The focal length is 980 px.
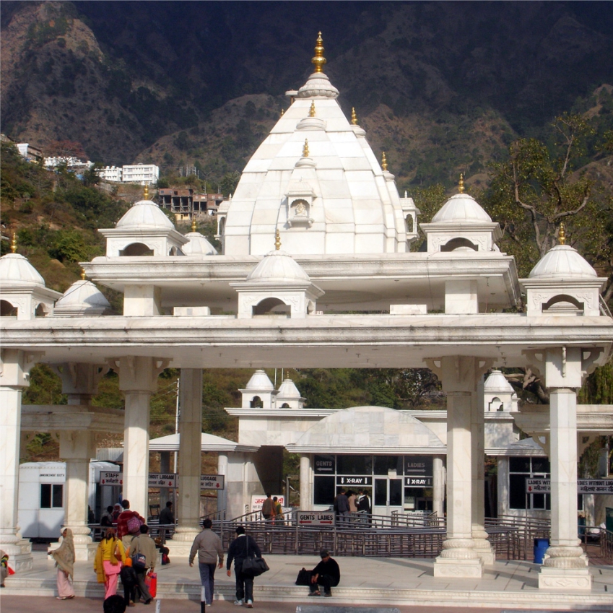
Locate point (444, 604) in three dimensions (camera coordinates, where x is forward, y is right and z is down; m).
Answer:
(18.22, 2.56, 5.54)

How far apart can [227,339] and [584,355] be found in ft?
24.3

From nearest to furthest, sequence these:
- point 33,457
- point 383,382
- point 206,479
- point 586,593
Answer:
point 586,593, point 206,479, point 33,457, point 383,382

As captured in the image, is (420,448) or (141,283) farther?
(420,448)

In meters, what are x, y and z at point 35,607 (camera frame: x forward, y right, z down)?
(17.66, -4.88, 5.42)

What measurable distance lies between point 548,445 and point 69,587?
12217 mm

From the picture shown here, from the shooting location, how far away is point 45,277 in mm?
73062

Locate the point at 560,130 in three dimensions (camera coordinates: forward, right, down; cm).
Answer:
(4500, 1167, -809)

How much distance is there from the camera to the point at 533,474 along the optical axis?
38.5 meters

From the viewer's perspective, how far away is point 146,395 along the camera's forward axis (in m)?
22.8

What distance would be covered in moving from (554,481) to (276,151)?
12.7 metres

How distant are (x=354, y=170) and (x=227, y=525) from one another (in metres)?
10.9

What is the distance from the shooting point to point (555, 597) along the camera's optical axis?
1841 centimetres

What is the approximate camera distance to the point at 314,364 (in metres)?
24.6

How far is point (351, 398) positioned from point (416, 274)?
5262cm

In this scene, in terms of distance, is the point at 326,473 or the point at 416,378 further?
the point at 416,378

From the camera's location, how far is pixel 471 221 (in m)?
23.5

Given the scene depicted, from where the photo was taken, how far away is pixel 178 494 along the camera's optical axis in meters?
25.4

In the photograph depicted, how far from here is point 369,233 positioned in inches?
998

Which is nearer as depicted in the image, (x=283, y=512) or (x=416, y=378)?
(x=283, y=512)

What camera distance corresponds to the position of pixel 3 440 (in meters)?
21.4

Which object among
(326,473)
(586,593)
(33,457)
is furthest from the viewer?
(33,457)

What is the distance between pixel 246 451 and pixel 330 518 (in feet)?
42.8
